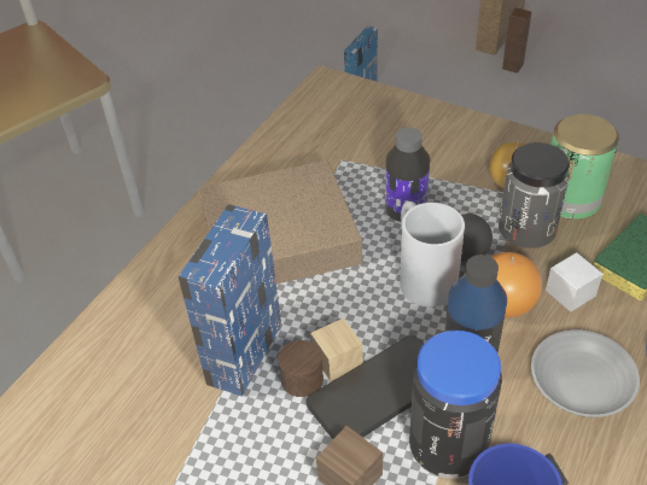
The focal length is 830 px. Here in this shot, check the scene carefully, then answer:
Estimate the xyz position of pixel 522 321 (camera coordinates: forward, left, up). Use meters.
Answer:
(0.910, -0.219, -0.087)

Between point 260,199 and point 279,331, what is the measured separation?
0.576 ft

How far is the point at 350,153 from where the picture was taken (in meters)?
1.12

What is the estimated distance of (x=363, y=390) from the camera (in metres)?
0.85

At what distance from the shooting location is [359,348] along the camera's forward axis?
0.85m

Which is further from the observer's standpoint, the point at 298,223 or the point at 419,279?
the point at 298,223

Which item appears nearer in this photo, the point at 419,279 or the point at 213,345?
the point at 213,345

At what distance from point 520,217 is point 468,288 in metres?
0.20

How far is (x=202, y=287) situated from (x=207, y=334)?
0.239 ft

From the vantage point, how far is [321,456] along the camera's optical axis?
756mm

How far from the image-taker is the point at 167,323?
93.0 cm

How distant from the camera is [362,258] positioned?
985 millimetres

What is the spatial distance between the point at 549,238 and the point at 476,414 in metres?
0.34

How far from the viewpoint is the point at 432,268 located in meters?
0.88

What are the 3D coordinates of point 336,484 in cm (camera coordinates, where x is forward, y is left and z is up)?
(76.1, -1.2, -22.4)

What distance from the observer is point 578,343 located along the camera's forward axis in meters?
0.87
